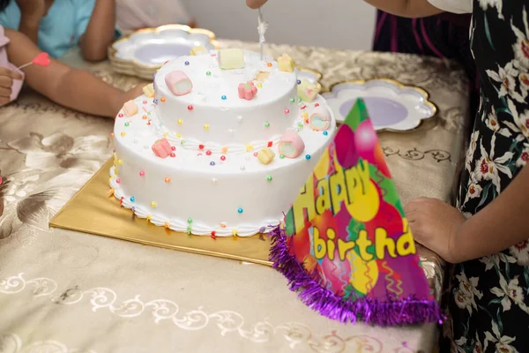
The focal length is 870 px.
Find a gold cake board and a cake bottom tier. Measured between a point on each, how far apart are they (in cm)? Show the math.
Gold cake board: at (143, 231), depth ≈ 90.9 cm
Cake bottom tier: at (209, 183), depth ≈ 87.4 cm
Difference across the image ≈ 8.8 cm
Depth difference = 90.9 − 87.4 = 3.5 cm
Total distance = √(difference across the image² + depth difference²) = √(8.8² + 3.5²) = 9.5 cm
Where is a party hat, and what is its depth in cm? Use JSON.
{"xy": [353, 236], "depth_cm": 77.4}
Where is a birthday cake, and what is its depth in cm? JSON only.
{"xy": [219, 143], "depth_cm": 89.5}
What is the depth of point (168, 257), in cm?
87.9
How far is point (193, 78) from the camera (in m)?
0.916
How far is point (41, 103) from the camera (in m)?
1.189
